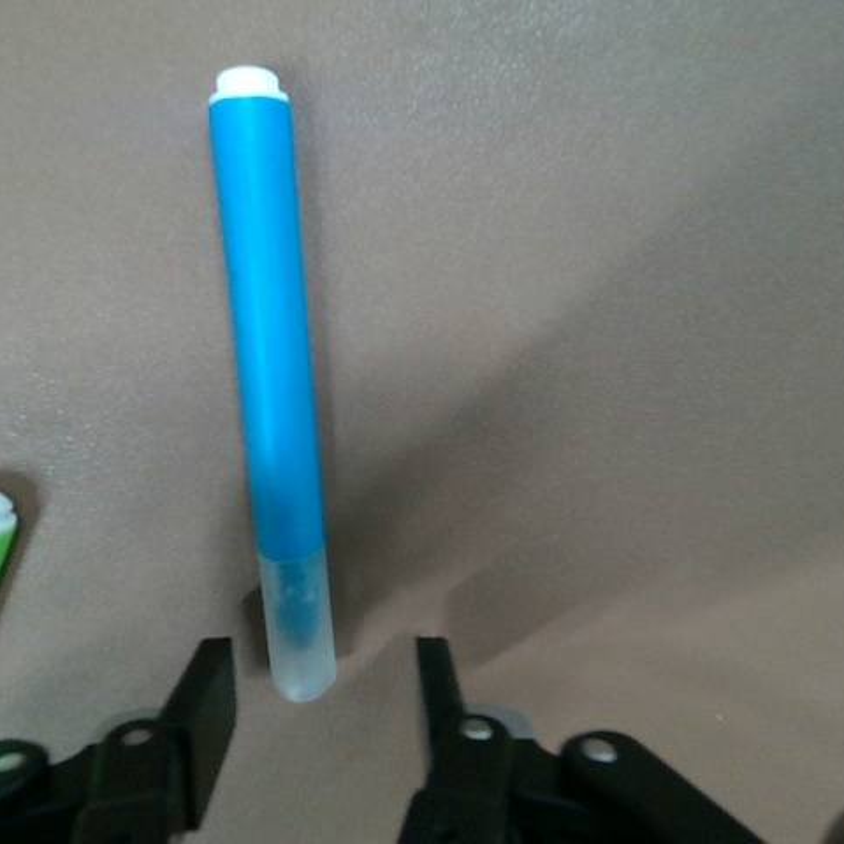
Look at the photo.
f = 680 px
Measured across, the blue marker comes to 1.4 centimeters.
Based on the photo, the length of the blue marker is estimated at 13.0 centimeters.
